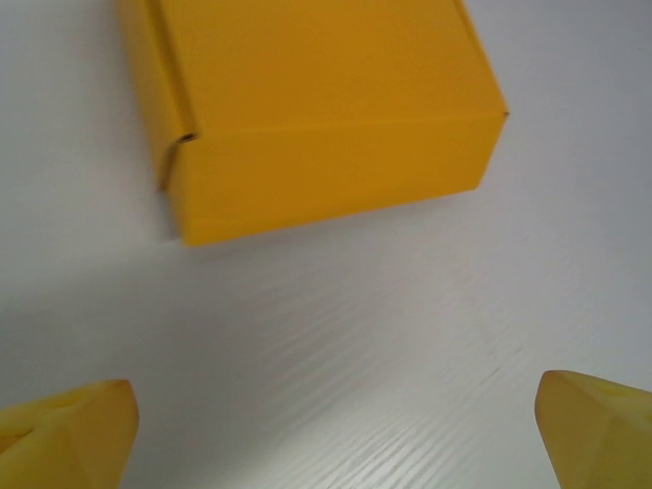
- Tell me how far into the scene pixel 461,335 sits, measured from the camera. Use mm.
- The depth is 199 millimetres.
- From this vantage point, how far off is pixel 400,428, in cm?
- About 17.0 centimetres.
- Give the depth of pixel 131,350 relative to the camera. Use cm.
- The depth is 13.3 centimetres.
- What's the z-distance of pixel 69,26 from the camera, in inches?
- Depth: 6.0 inches.
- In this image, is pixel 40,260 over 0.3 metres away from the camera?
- nope
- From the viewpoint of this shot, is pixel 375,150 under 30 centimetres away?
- yep
